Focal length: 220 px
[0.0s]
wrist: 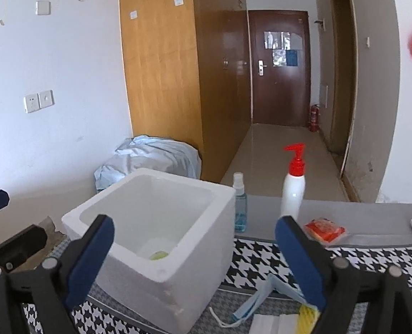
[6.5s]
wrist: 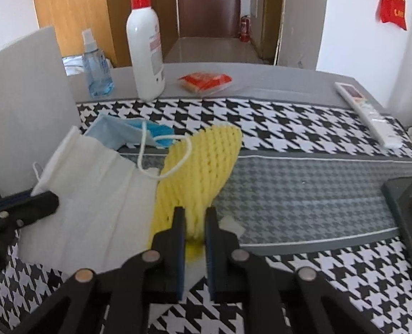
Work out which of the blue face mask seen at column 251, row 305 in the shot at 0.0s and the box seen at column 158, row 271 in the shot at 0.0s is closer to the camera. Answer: the box
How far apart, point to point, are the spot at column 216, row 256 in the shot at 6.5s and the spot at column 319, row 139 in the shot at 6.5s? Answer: About 25.0 centimeters, straight-line.
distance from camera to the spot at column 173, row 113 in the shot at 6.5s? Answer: It's roughly 30.7 centimeters from the lens.
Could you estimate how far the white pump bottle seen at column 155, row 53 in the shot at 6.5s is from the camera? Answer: Roughly 28.6 centimeters from the viewpoint.
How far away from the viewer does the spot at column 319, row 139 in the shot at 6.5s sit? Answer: 26.7 centimeters or so.
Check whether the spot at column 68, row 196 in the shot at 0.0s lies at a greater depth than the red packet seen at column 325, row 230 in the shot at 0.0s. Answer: yes
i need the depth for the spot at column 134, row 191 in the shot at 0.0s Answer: Its depth is about 34.4 centimeters.
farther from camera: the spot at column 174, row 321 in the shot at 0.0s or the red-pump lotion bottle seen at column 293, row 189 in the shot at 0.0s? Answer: The red-pump lotion bottle seen at column 293, row 189 in the shot at 0.0s sits farther back.
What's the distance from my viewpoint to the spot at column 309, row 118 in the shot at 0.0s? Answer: That's 349.3 centimeters.
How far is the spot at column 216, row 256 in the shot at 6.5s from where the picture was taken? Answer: Looks like 7.8 centimeters.
